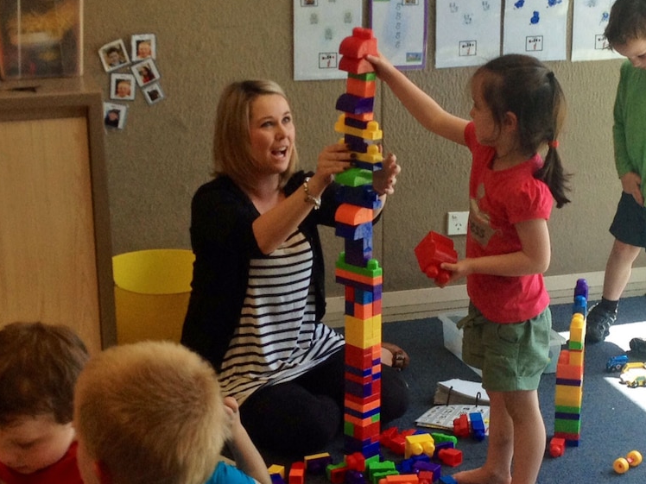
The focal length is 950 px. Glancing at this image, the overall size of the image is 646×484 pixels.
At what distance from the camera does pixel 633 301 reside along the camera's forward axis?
337 centimetres

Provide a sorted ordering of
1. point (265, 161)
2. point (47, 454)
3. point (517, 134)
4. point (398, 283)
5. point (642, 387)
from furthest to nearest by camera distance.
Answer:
1. point (398, 283)
2. point (642, 387)
3. point (265, 161)
4. point (517, 134)
5. point (47, 454)

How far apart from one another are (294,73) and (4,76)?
92cm

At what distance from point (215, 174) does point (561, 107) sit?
0.85 m

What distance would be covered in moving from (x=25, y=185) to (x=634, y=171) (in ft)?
5.80

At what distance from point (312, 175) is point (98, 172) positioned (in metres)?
0.52

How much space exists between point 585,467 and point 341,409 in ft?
2.02

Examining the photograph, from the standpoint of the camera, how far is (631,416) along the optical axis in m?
2.52

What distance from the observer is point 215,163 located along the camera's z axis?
2346mm

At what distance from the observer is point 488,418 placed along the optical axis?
2478 mm

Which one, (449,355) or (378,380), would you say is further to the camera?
(449,355)

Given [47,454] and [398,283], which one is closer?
[47,454]

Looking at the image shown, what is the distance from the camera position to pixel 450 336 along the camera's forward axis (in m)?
2.93

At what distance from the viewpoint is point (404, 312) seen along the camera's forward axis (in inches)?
127

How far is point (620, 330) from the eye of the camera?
3.10 meters

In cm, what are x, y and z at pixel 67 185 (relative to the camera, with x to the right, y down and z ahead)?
(-58, -13, 216)

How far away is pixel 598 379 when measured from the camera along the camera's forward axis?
2742mm

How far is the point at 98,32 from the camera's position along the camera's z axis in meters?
2.73

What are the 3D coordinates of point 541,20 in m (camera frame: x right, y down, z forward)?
(0.71, -0.72, 3.08)

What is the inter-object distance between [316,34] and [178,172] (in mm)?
595

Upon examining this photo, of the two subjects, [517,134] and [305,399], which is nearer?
[517,134]

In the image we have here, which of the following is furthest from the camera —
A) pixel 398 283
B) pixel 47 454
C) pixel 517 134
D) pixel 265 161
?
pixel 398 283

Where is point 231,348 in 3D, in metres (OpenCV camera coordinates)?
(-0.23, 0.27, 2.36)
